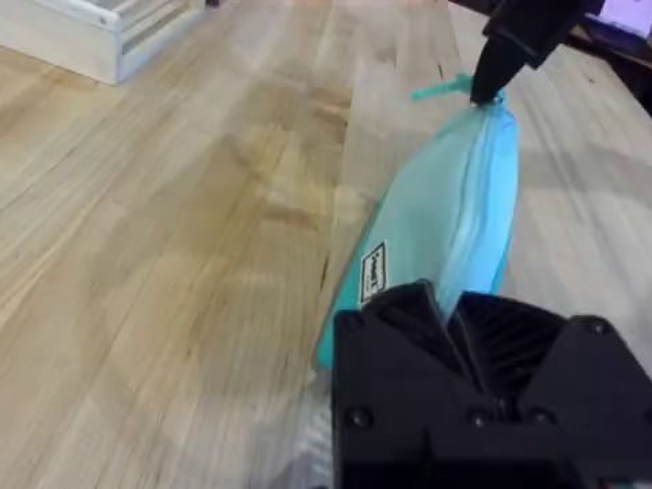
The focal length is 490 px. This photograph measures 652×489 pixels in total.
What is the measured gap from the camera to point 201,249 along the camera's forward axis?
0.932 ft

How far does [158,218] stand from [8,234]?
75 millimetres

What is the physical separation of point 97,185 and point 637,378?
11.27 inches

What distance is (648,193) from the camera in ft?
1.75

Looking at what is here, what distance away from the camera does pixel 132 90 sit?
1.243 ft

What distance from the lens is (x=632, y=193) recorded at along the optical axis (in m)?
0.52

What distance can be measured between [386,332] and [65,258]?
0.632 ft

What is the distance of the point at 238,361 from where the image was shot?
0.785 ft

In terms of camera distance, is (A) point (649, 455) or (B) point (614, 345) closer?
(A) point (649, 455)

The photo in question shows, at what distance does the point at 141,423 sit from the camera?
0.21 meters

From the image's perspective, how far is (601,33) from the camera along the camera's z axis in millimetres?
1606

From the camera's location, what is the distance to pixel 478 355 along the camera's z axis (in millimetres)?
132

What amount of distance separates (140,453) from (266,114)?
286 millimetres

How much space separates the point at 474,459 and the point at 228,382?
0.16 m

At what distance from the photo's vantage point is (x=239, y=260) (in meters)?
0.29

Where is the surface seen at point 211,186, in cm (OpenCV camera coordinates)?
(-7.5, -3.8, 32.5)

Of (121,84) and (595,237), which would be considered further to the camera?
(595,237)

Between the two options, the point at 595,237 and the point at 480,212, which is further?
the point at 595,237

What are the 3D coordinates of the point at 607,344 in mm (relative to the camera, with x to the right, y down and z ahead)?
(69, 25, 122)

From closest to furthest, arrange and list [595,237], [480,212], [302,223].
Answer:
[480,212]
[302,223]
[595,237]

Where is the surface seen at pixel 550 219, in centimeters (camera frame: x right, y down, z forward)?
(19.5, -2.2, 43.1)

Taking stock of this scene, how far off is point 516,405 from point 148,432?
159 millimetres

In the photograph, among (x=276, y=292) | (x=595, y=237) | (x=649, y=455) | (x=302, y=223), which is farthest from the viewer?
(x=595, y=237)
